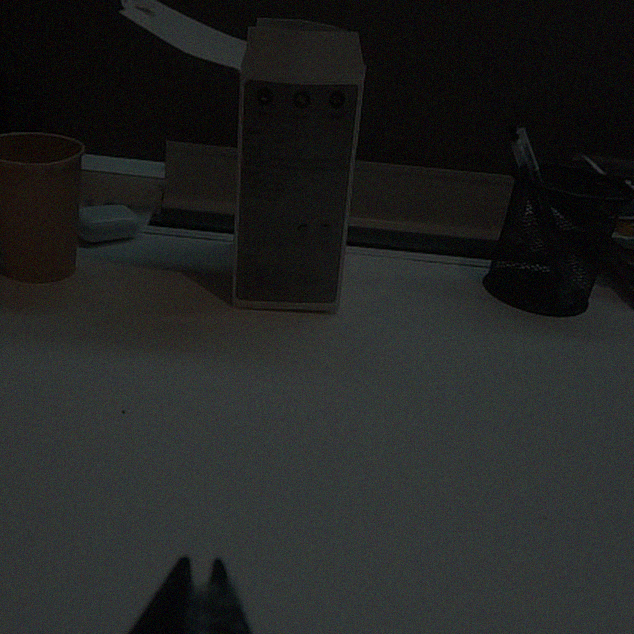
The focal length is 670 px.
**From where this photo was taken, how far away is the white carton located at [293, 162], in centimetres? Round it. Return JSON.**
{"answer_cm": 44}

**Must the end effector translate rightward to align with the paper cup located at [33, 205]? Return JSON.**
{"answer": false}

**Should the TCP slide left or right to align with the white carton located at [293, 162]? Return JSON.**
{"answer": "right"}

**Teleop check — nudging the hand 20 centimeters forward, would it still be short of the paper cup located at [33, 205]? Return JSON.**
{"answer": true}

